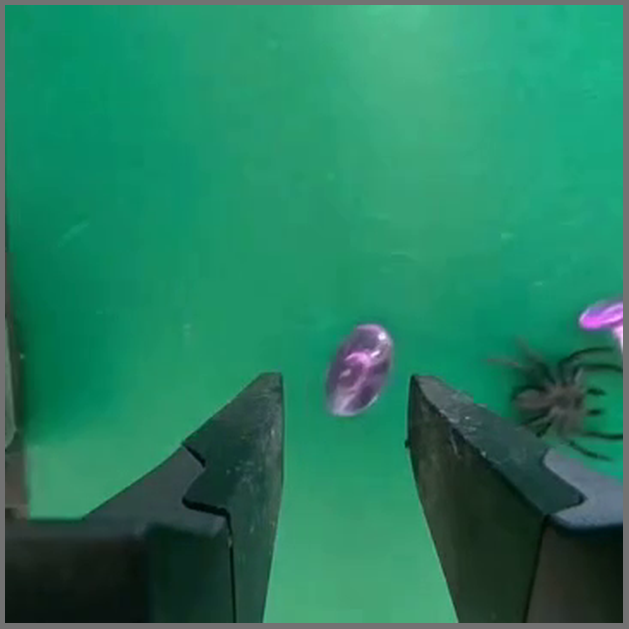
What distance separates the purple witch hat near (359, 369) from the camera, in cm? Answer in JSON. {"answer_cm": 13.7}
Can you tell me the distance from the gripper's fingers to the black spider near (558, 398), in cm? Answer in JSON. {"answer_cm": 5.1}
